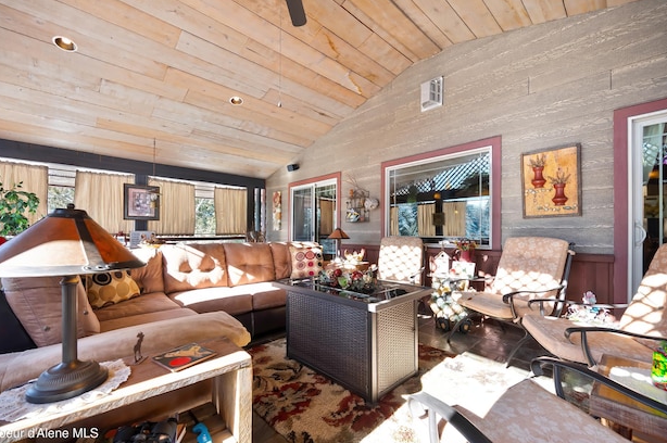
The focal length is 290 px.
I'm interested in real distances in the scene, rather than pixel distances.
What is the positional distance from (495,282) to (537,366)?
1833 mm

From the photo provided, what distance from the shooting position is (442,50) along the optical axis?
3.95 meters

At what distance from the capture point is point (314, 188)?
6.02 meters

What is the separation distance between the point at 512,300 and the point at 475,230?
1.38 metres

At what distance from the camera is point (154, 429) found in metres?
1.08

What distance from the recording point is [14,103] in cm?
369

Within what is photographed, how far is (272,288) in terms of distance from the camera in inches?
130

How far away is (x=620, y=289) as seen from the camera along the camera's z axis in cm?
260

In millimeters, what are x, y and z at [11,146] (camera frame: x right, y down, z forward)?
(-4933, -1157, 4427)

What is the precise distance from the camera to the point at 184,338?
1366mm

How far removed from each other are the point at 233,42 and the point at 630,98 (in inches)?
161

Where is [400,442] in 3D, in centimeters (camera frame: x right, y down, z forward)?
(36, 119, 154)

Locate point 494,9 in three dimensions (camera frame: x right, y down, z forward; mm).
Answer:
(1698, -2233, 3003)

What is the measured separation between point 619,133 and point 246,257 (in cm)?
405

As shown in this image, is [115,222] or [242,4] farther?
[115,222]

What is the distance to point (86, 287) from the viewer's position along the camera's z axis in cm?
231

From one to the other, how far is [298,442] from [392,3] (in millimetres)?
3945

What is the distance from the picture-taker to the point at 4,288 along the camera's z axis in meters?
1.35

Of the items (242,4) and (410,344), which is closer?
(410,344)

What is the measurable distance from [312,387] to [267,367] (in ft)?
1.64

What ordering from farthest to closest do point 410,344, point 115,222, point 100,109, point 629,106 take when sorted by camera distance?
point 115,222 > point 100,109 > point 629,106 > point 410,344

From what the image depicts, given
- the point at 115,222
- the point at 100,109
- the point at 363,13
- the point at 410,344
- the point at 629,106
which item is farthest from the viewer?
the point at 115,222

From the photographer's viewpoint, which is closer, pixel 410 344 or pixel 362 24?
pixel 410 344
